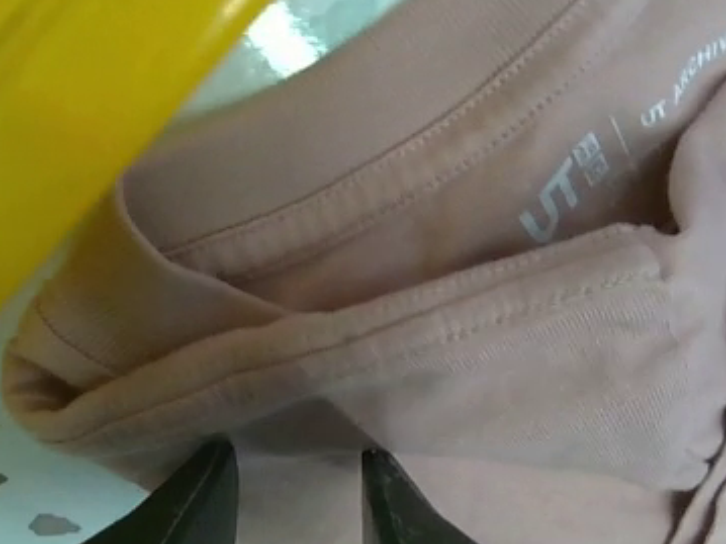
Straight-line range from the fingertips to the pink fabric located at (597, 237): 6.8 centimetres.
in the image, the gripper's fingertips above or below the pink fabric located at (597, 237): Below.
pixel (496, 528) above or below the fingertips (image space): Below.
